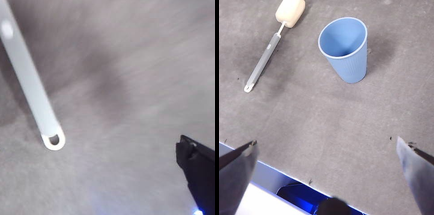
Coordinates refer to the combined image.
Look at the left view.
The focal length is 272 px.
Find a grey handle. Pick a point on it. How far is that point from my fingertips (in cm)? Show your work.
Where the fingertips would meet: pixel (86, 145), depth ≈ 13.3 cm
Grey handle: pixel (24, 75), depth ≈ 26.0 cm
Forward = object depth - fingertip depth = 26.0 - 13.3 = 12.7 cm
Right of the fingertips ≈ -5.9 cm
Down from the fingertips ≈ -4.1 cm
Distance = √(forward² + right² + down²) = √(12.7² + (-5.9)² + (-4.1)²) = 14.6 cm
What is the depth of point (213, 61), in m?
0.317
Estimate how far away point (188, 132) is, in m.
0.295
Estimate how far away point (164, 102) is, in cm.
29.7
